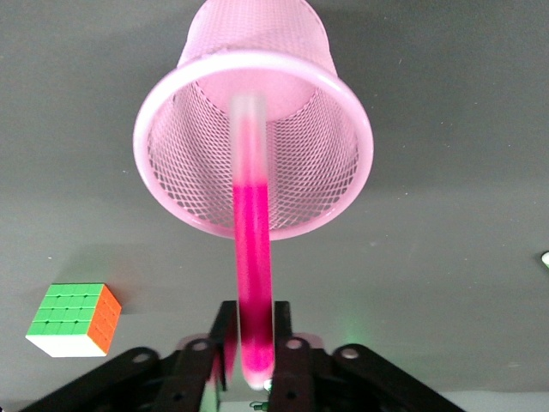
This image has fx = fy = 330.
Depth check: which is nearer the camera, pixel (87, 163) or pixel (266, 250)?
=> pixel (266, 250)
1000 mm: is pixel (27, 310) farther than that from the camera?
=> no
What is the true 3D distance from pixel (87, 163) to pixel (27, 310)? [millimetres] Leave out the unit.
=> 286
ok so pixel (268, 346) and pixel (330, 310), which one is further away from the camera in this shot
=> pixel (330, 310)
